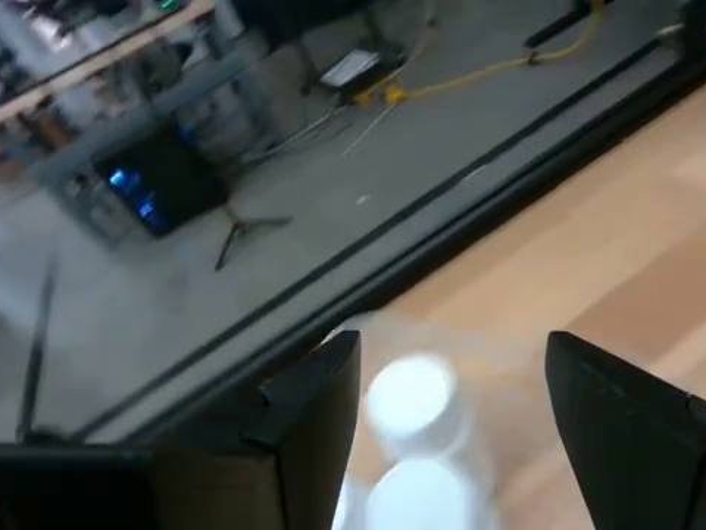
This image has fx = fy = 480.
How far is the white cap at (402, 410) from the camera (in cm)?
18.9
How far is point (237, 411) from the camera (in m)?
0.068
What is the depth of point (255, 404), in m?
0.070
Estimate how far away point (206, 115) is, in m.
2.943
